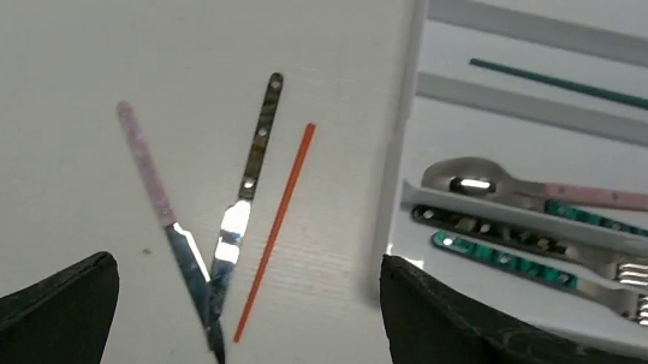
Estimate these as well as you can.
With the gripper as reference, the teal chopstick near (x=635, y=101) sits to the right.
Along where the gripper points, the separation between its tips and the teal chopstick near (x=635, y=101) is 10.1 inches.
